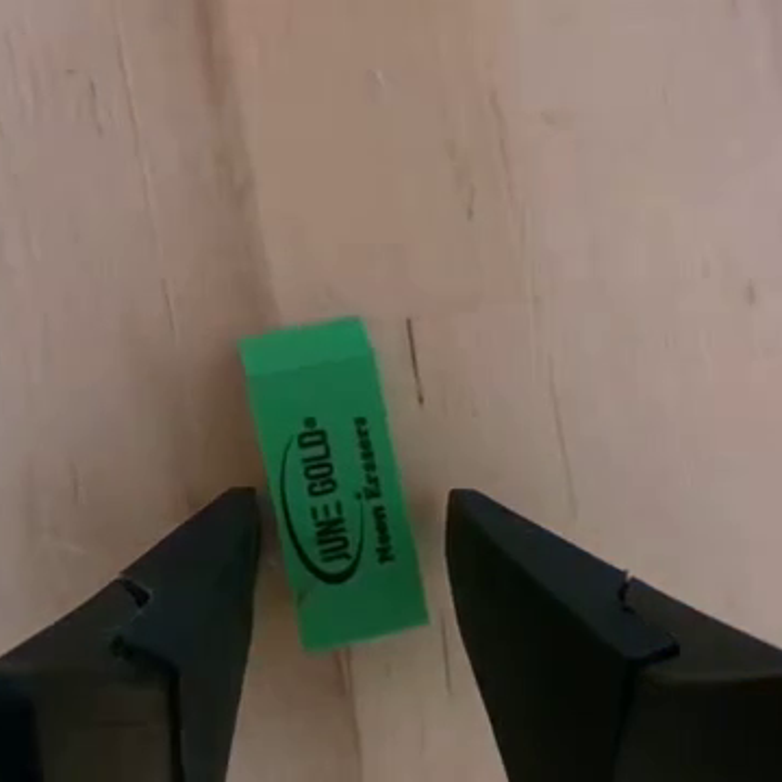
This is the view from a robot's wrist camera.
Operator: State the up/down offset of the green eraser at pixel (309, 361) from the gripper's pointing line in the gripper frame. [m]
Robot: Up: 0.025 metres.
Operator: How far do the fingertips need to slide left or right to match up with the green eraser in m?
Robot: Left: 0.009 metres.
